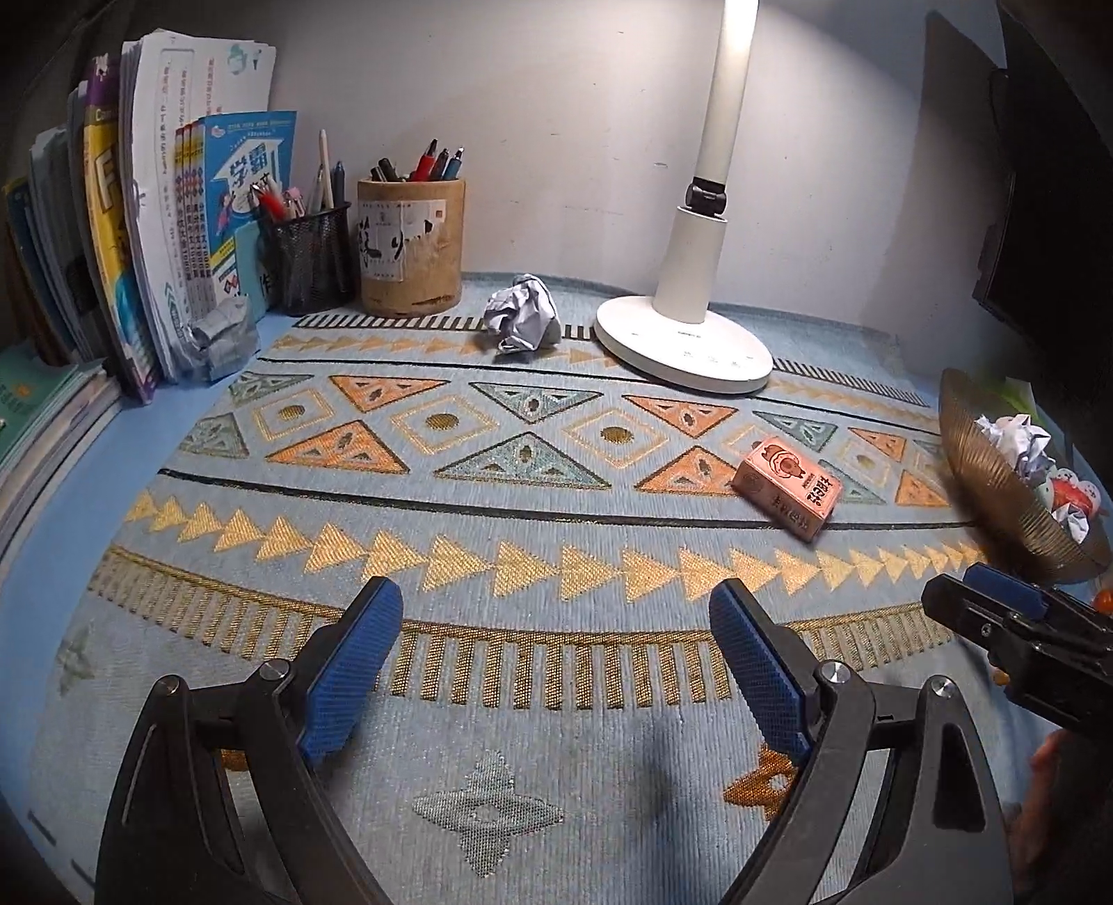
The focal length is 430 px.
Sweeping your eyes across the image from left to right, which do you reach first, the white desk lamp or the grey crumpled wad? The grey crumpled wad.
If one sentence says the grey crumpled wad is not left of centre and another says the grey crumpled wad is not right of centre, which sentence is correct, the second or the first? The second.
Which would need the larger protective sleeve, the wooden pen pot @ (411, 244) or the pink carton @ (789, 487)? The wooden pen pot.
